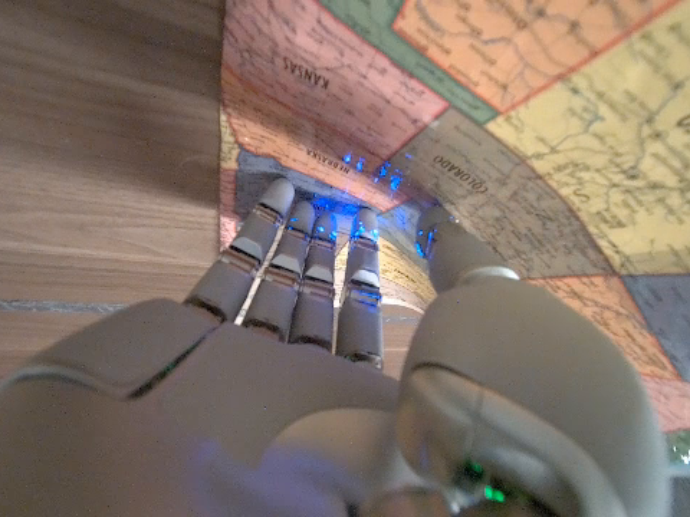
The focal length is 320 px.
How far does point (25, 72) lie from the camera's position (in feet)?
0.350

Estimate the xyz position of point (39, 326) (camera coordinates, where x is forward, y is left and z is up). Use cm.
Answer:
(22.2, 21.6, -4.5)

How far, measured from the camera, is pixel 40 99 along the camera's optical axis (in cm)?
11.4

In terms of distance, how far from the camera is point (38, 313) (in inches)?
8.26

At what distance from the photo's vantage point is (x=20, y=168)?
5.20 inches

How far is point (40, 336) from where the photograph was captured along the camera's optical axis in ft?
0.763

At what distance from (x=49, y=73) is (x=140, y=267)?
10.5 centimetres

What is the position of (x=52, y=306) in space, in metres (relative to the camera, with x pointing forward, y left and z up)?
(0.207, 0.192, -0.029)

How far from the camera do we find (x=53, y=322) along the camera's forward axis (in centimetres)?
22.0

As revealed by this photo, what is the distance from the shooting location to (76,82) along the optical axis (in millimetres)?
111

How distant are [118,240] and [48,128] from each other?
0.062m

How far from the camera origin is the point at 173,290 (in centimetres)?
21.1

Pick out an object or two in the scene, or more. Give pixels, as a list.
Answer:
- map [567, 129]

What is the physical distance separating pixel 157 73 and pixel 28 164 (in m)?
0.071

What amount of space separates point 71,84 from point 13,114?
0.026 meters
